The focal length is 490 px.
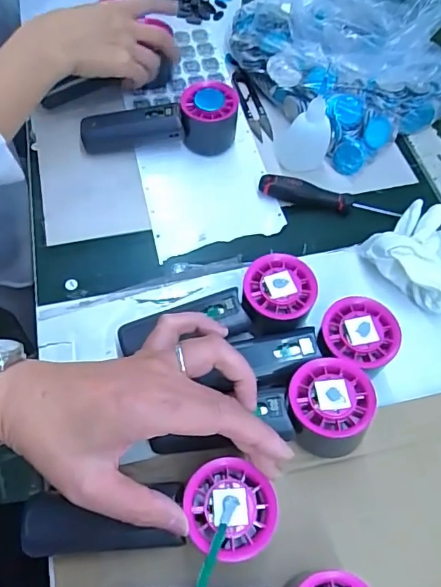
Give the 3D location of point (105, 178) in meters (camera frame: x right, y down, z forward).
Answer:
(-0.117, -0.118, 0.494)

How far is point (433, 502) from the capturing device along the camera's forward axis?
369 millimetres

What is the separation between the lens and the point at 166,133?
489 millimetres

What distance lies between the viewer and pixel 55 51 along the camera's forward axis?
414 millimetres

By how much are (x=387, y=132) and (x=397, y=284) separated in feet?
0.574

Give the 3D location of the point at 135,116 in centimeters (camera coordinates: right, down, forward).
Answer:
(-8.6, -17.8, 48.5)

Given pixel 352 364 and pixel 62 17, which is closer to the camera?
pixel 352 364

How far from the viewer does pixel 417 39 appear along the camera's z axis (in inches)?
20.29

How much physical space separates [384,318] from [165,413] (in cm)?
19.4

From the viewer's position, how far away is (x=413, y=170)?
1.721 ft

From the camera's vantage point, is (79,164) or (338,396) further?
(79,164)

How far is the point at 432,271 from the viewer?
1.385 ft

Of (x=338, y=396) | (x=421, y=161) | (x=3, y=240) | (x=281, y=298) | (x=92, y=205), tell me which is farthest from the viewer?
(x=3, y=240)

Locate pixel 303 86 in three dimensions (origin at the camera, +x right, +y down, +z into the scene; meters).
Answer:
(0.088, -0.222, 0.523)

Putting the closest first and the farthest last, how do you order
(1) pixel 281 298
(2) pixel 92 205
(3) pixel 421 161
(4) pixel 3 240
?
(1) pixel 281 298, (2) pixel 92 205, (3) pixel 421 161, (4) pixel 3 240

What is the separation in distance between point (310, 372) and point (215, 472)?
0.317 ft

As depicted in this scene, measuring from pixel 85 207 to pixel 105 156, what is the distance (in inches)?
2.67

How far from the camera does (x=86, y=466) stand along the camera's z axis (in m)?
0.270

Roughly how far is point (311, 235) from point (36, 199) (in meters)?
0.271

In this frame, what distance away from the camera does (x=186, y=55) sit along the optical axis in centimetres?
58.1

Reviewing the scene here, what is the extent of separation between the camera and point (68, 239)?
1.483ft

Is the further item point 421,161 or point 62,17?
point 421,161

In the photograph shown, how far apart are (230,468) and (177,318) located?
0.102m
